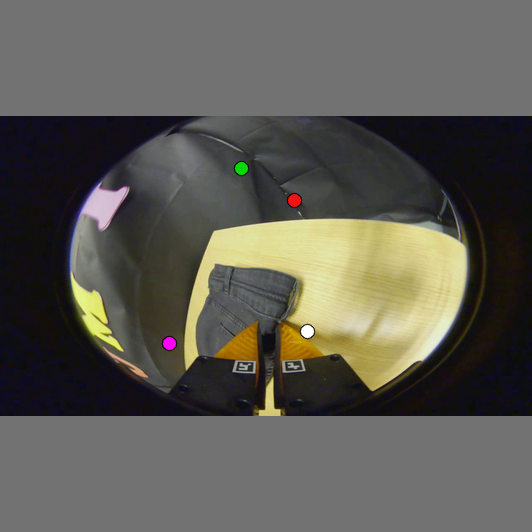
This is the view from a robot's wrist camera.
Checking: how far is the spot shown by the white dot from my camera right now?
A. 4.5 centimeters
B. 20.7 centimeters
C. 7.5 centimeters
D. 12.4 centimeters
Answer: D.
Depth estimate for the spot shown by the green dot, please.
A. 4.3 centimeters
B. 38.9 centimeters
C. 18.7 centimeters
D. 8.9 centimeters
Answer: B.
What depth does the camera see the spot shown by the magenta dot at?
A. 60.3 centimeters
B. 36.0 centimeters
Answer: B.
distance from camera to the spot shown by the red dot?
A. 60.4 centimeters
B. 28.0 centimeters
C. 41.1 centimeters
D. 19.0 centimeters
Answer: A.
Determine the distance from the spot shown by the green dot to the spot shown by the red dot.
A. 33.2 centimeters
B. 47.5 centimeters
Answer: A.
